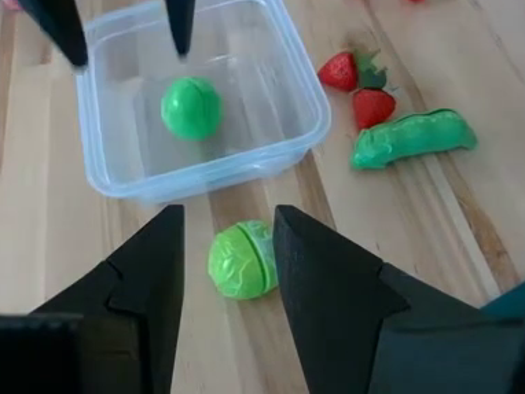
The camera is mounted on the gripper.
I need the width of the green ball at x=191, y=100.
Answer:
Approximately 0.049 metres
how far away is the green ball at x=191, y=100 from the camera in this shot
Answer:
Approximately 0.355 metres
